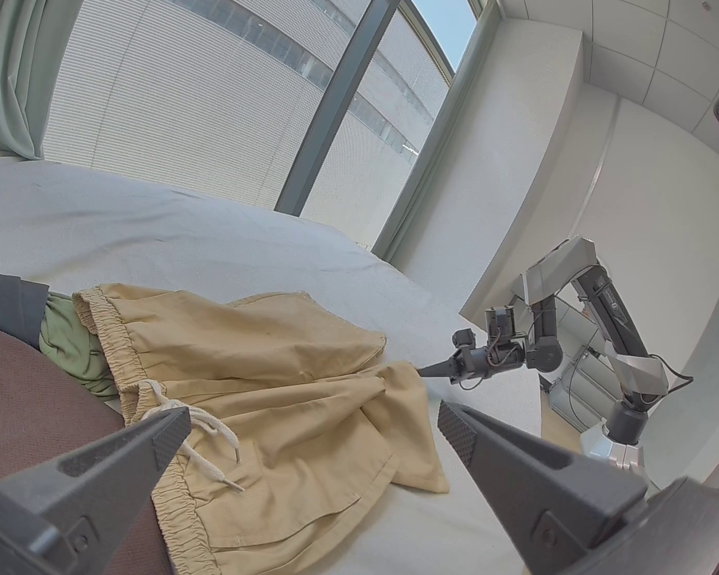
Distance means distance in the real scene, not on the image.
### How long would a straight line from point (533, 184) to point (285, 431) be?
Roughly 232.3 cm.

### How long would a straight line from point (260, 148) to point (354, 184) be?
Roughly 73.4 cm.

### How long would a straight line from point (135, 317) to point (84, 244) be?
Roughly 27.5 cm.

